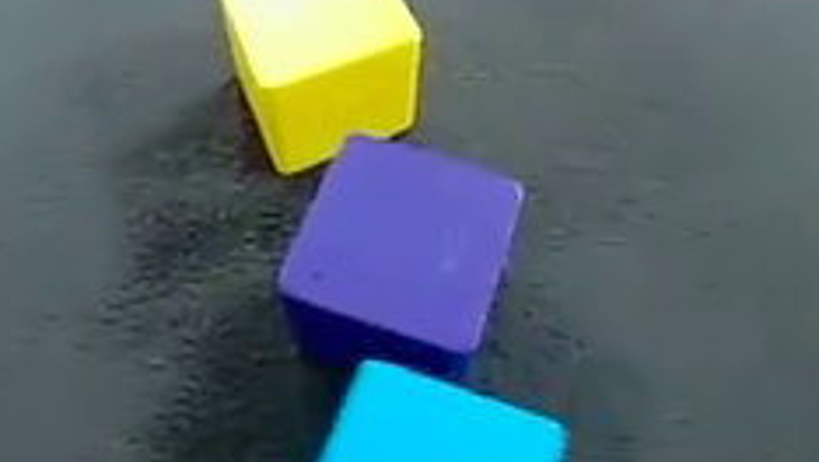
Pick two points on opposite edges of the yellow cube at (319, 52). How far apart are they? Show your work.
Physical span: about 3.3 cm
Edge pixels: (241, 83), (413, 15)
Apparent span = sqrt((413 - 241)^2 + (83 - 15)^2) = 185 px
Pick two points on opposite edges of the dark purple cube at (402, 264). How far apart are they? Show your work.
Physical span: about 3.1 cm
Edge pixels: (297, 230), (493, 295)
Apparent span = sqrt((493 - 297)^2 + (295 - 230)^2) = 206 px
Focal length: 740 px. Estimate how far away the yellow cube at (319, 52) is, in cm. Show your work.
Depth = focal length * physical span / apparent span = 740 * 3.3 / 185 = 13.2 cm
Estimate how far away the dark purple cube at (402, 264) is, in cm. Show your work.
Depth = focal length * physical span / apparent span = 740 * 3.1 / 206 = 11.1 cm
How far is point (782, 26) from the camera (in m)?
0.175
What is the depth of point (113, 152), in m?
0.150
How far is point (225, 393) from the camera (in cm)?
12.8
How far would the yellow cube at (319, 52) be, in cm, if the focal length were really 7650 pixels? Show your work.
Depth = focal length * physical span / apparent span = 7650 * 3.3 / 185 = 136.5 cm
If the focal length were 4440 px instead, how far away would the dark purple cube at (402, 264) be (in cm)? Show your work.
Depth = focal length * physical span / apparent span = 4440 * 3.1 / 206 = 66.8 cm
